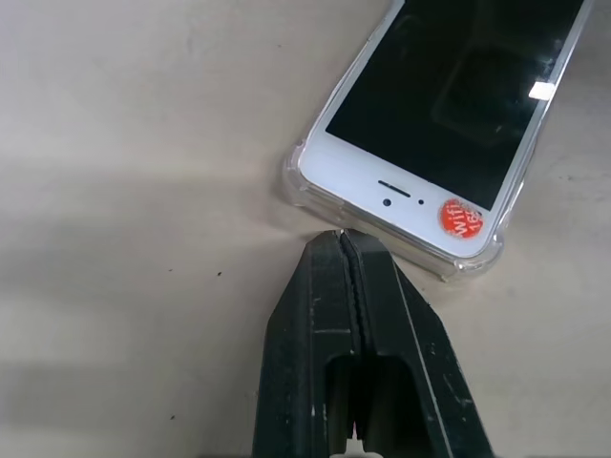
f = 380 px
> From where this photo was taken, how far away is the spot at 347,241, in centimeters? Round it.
Around 9 cm.
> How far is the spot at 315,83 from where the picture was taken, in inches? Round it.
Around 5 in.
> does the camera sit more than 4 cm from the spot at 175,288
Yes.
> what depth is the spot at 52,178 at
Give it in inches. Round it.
Around 4 in.
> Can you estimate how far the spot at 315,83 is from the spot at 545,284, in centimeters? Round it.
Around 9 cm.
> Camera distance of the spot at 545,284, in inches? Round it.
Around 4 in.
